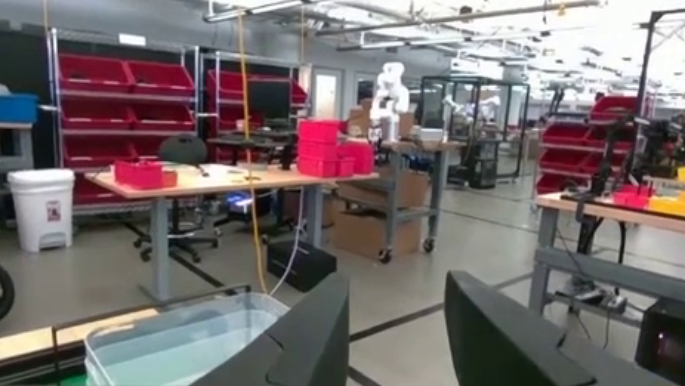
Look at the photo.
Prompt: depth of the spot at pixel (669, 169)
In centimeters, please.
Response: Around 234.2 centimeters.

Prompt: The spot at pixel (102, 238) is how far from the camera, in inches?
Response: Around 154.1 inches.

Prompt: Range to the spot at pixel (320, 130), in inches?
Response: Around 118.1 inches.

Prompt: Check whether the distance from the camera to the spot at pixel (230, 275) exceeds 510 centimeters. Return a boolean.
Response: False

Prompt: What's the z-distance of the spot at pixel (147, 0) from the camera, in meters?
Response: Around 5.130 meters.

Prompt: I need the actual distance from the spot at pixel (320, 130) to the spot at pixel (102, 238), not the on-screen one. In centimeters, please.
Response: Around 217.9 centimeters.

